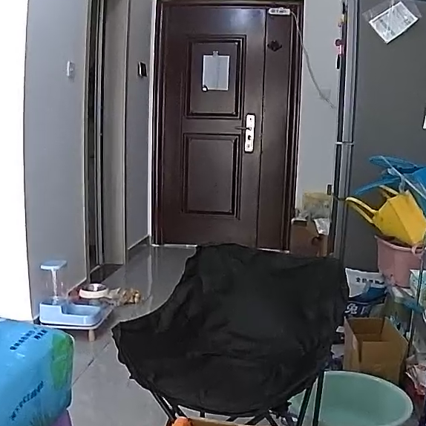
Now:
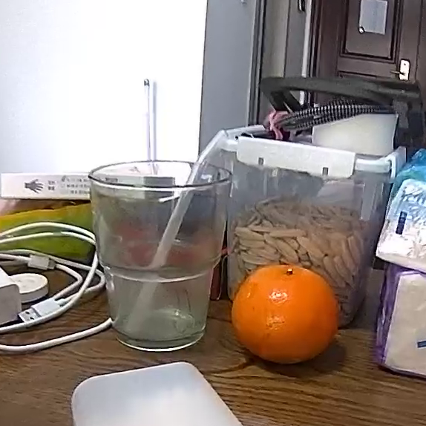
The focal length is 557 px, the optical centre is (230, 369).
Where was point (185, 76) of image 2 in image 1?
[6, 161]
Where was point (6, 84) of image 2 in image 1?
out of view
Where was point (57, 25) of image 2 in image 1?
out of view
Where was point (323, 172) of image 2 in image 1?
out of view
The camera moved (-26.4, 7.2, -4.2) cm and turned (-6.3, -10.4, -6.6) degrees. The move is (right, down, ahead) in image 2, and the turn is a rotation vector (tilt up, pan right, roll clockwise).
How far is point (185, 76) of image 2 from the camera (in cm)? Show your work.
In image 1: (6, 161)
Lens distortion: too large to triangulate
Depth by eye ≈ 230.0 cm
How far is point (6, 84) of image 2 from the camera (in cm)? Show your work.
In image 1: out of view, so can't triangulate
Depth by eye ≈ 255.8 cm
